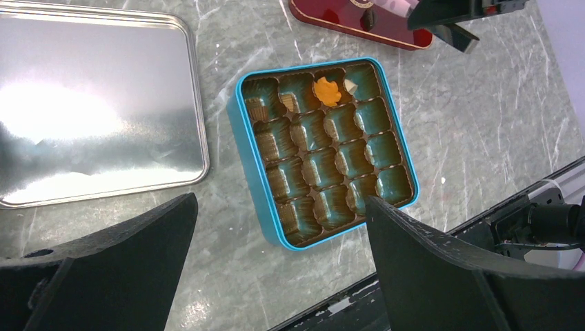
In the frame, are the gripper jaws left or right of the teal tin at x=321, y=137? left
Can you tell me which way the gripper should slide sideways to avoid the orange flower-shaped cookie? left
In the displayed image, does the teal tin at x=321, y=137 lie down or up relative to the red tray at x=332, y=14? down
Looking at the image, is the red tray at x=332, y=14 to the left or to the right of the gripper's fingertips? right
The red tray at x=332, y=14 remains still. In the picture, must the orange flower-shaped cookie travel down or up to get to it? up
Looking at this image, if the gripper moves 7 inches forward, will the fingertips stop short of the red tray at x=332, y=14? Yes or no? yes
